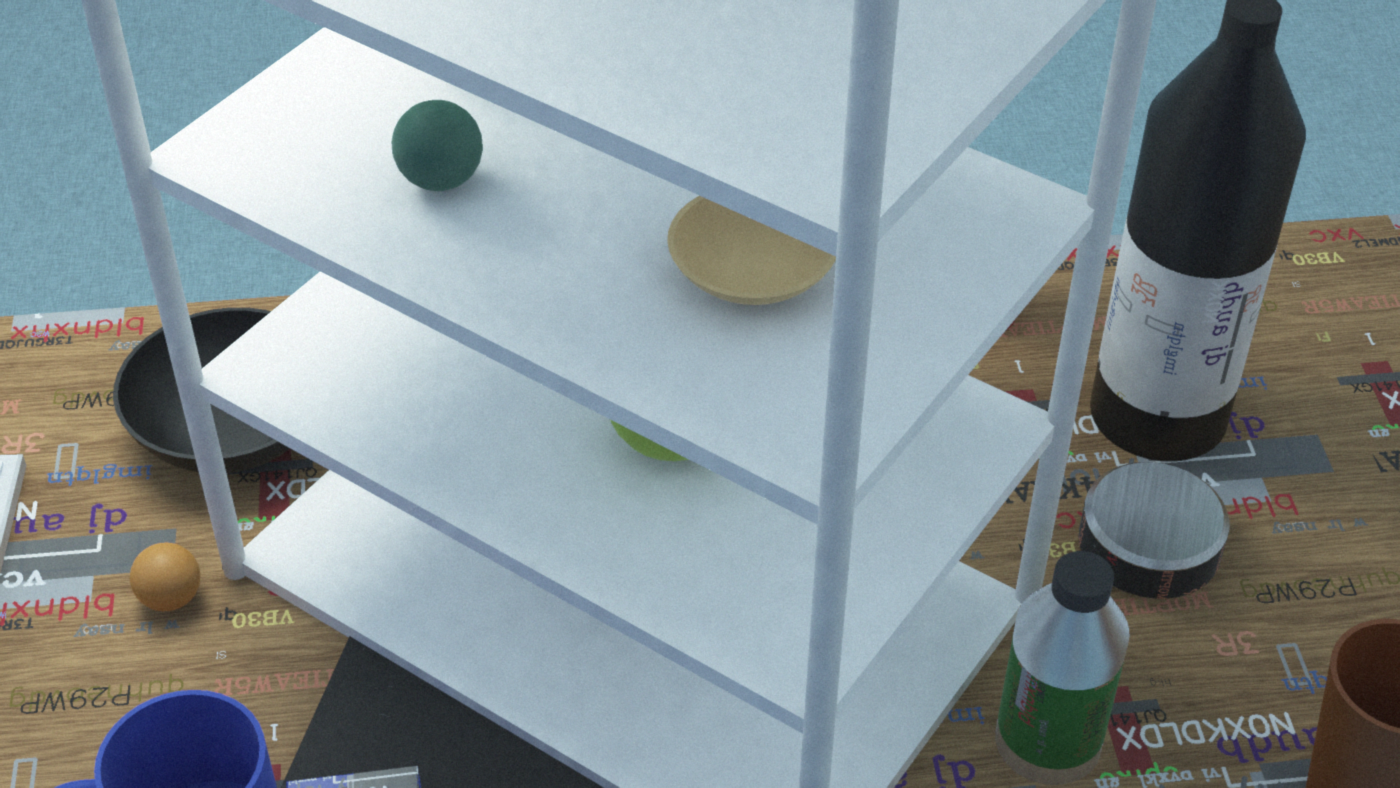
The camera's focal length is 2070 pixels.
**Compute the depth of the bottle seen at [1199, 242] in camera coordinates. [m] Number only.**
1.170

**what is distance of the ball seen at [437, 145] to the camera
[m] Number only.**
0.964

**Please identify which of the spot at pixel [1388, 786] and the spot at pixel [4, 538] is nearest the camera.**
spot at pixel [1388, 786]

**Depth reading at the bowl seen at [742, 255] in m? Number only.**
0.958

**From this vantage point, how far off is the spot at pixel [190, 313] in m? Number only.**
1.387

